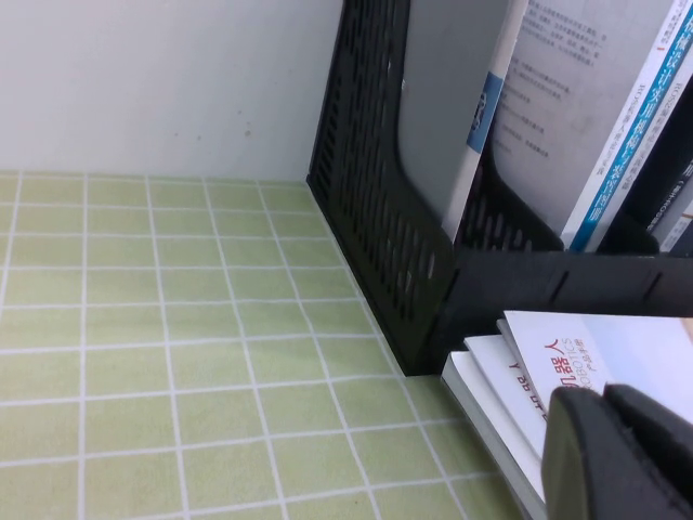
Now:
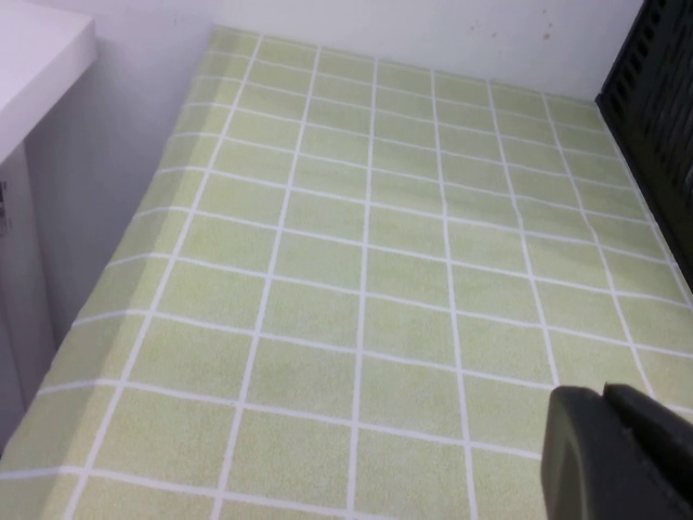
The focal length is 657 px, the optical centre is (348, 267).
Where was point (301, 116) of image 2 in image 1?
[4, 260]
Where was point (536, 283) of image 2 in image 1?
[259, 391]
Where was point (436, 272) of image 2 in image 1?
[161, 408]
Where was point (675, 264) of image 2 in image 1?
[381, 335]
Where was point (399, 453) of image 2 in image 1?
out of view
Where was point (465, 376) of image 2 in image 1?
[192, 517]
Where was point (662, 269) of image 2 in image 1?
[370, 343]
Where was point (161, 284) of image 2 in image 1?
out of view
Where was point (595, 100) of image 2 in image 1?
[305, 180]
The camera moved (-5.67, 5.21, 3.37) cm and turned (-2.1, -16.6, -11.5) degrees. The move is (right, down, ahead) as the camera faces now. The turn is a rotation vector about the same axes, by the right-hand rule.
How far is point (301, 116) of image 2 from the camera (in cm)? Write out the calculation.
Match in image 1: (4, 260)
Lens distortion: small
Corrected for the turn = (4, 260) rotated by (2.1, 16.6, 11.5) degrees = (228, 194)
Parallax in y = 194 - 116 = 78 px
Pixels from centre = 194 - 267 = -73 px
Depth = (focal length * move down - pixels from centre * move ahead) / parallax = (657 * 5.21 - (-73) * 3.37) / 78 = (3422.97 - (-246.01)) / 78 = 3668.98 / 78 = 47.0 cm
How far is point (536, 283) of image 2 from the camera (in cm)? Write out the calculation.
Match in image 1: (259, 391)
Lens distortion: small
Corrected for the turn = (259, 391) rotated by (2.1, 16.6, 11.5) degrees = (429, 365)
Parallax in x = 429 - 536 = -107 px
Pixels from centre = 429 - 348 = 81 px
Depth = (focal length * move right - pixels from centre * move ahead) / parallax = (657 * (-5.67) - 81 * 3.37) / (-107) = (-3725.19 - 272.97) / (-107) = -3998.16 / (-107) = 37.4 cm
